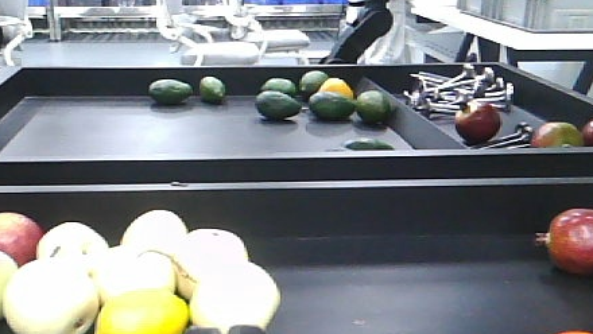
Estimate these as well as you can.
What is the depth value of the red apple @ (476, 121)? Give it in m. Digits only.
1.194
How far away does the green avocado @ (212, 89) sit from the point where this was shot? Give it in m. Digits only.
1.523
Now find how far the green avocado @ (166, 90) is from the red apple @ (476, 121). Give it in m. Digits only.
0.663
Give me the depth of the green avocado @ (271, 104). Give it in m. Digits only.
1.377
